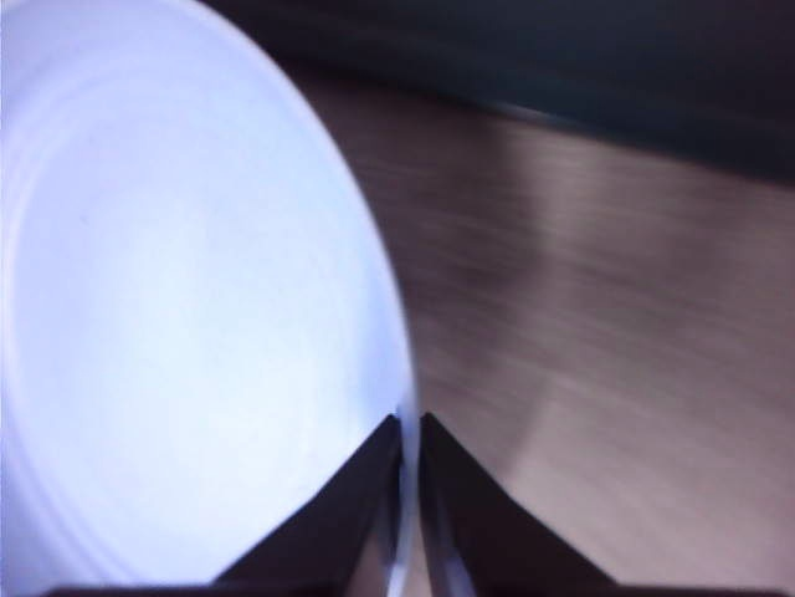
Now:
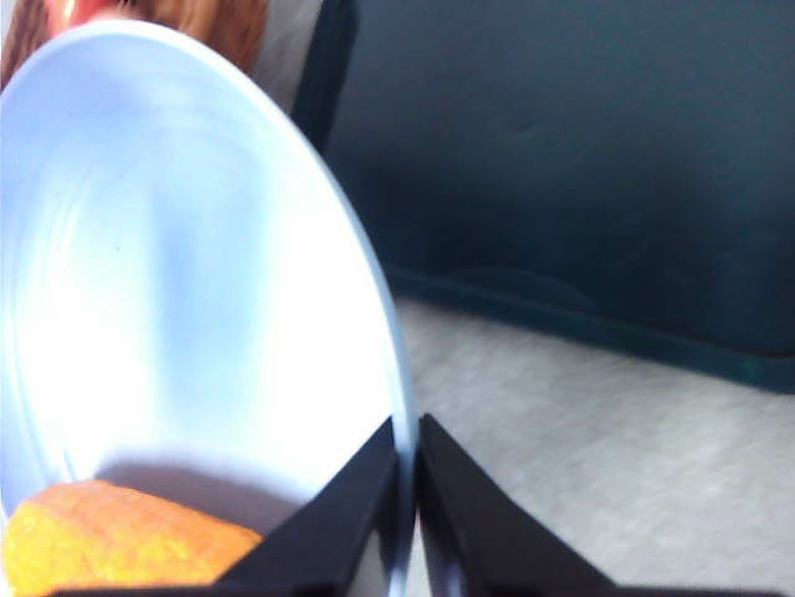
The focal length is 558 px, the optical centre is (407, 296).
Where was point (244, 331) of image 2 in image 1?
out of view
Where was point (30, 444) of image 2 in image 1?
out of view
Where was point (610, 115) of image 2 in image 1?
out of view
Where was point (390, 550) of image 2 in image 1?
on the gripper
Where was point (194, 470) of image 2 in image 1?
out of view
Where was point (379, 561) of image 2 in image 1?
on the gripper
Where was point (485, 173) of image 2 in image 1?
out of view
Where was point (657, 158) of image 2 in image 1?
out of view
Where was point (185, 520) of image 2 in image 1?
out of view
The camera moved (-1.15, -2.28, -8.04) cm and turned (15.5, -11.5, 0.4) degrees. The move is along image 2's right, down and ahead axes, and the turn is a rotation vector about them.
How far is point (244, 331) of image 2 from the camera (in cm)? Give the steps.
In image 1: out of view, so can't triangulate
Depth ≈ 17.0 cm
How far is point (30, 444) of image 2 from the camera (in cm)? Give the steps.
In image 1: out of view, so can't triangulate
Depth ≈ 21.4 cm
